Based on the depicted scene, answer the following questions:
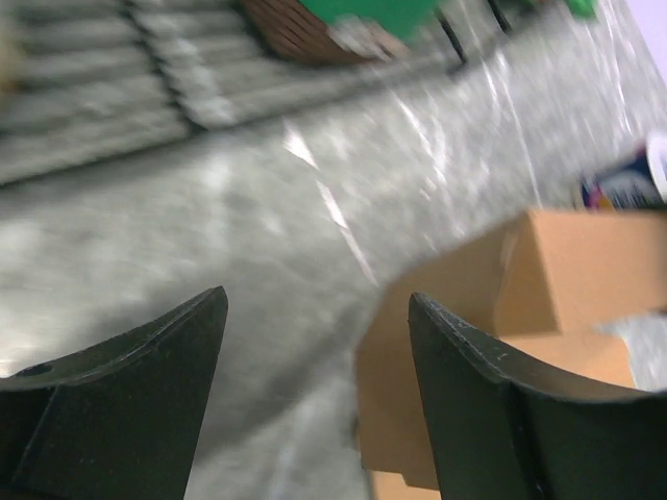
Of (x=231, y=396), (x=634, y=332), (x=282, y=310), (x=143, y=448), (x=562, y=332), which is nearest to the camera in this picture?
(x=143, y=448)

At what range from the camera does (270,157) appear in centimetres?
20.9

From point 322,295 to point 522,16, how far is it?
358mm

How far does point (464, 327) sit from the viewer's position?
0.351 feet

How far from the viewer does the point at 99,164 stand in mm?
167

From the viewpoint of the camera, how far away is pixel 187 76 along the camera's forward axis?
0.195m

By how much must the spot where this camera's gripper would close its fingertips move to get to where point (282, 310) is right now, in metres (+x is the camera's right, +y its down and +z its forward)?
(-0.017, 0.010, 0.044)

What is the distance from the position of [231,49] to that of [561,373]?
8.20 inches

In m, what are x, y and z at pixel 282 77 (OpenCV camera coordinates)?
(-0.027, -0.096, 0.224)

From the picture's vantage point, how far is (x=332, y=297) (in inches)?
8.23

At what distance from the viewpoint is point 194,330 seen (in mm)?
118

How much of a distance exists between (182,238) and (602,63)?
512 millimetres

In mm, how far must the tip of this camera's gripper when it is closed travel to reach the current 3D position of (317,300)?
55

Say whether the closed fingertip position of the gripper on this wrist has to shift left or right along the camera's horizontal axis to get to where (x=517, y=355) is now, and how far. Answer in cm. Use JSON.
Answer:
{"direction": "right", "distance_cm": 4.7}

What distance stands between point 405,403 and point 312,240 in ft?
0.296

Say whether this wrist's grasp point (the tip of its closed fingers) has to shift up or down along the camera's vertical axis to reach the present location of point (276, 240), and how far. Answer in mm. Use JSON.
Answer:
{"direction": "up", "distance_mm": 24}

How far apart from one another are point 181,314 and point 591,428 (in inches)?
3.98

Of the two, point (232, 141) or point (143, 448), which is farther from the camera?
point (232, 141)

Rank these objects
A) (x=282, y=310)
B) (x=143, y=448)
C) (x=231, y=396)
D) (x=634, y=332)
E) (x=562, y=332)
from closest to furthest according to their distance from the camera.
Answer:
(x=143, y=448), (x=562, y=332), (x=231, y=396), (x=282, y=310), (x=634, y=332)

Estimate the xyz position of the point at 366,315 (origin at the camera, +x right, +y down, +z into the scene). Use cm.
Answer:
(1.8, 3.3, 21.7)

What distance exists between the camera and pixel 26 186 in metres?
0.152

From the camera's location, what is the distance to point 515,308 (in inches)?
6.30

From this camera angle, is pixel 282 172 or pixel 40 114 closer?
pixel 40 114

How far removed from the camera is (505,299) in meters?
0.162

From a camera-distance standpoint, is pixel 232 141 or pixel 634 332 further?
pixel 634 332

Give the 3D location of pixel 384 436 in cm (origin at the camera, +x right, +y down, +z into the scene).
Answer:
(2.3, 8.3, 18.2)

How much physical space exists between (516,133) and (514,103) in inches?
1.18
